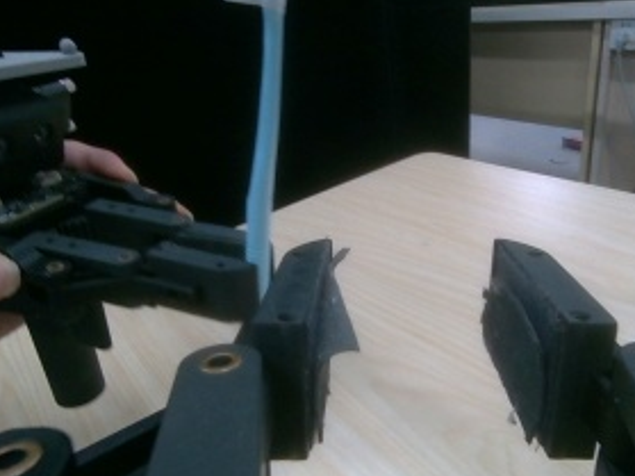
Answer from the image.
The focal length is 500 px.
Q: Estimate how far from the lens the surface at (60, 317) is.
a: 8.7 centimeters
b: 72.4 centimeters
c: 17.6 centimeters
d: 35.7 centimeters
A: c: 17.6 centimeters
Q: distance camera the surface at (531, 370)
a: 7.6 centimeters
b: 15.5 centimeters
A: a: 7.6 centimeters
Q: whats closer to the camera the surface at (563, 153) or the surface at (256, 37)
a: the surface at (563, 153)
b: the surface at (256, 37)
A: b: the surface at (256, 37)
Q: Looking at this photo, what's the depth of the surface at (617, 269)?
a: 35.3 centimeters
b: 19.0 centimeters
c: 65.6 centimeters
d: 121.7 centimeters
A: a: 35.3 centimeters
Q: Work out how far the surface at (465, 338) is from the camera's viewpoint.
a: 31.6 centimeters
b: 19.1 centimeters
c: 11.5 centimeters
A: a: 31.6 centimeters
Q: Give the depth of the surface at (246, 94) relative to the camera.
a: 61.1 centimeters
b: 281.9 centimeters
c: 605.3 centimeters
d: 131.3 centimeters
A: d: 131.3 centimeters
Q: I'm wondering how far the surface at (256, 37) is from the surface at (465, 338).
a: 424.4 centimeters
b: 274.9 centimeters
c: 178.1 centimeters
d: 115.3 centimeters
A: d: 115.3 centimeters
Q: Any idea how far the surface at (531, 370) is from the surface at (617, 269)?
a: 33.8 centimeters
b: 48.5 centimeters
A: a: 33.8 centimeters
